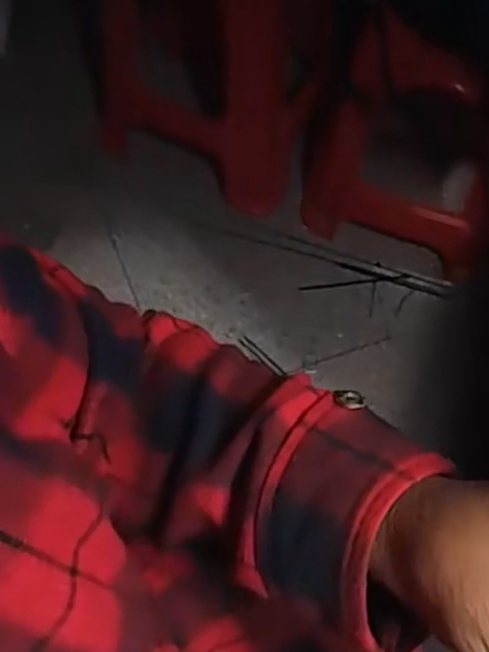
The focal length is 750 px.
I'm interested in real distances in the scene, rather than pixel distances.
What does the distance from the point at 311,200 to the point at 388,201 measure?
0.184m

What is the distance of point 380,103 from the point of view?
1.427 metres

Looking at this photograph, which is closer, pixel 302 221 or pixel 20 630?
pixel 20 630

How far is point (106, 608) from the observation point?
247mm

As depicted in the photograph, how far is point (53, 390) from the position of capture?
0.940 feet

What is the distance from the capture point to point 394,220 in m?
1.474

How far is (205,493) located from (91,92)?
1630mm

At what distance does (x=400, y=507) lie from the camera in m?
0.242

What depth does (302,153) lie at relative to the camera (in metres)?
1.599

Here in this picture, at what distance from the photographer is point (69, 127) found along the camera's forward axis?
1.795m

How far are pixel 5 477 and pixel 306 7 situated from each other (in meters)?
1.456

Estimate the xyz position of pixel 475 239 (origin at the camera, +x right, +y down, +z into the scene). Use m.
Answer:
(0.440, -0.166, 1.377)

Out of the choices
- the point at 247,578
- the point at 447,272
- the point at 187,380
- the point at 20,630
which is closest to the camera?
the point at 20,630

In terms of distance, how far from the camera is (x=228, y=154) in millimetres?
1662

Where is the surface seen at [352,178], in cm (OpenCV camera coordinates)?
(22.3, -29.7, 149.7)

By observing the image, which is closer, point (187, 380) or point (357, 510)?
point (357, 510)

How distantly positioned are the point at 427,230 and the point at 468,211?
0.107 m

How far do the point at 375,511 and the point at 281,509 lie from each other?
0.130 feet

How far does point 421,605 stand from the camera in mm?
228

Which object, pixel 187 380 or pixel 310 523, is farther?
pixel 187 380

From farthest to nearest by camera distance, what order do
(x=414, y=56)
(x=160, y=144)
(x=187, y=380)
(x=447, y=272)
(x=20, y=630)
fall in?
(x=160, y=144) > (x=447, y=272) > (x=414, y=56) > (x=187, y=380) > (x=20, y=630)

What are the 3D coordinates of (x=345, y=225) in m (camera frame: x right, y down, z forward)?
(0.210, -0.206, 1.521)

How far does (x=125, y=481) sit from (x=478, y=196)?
1120 millimetres
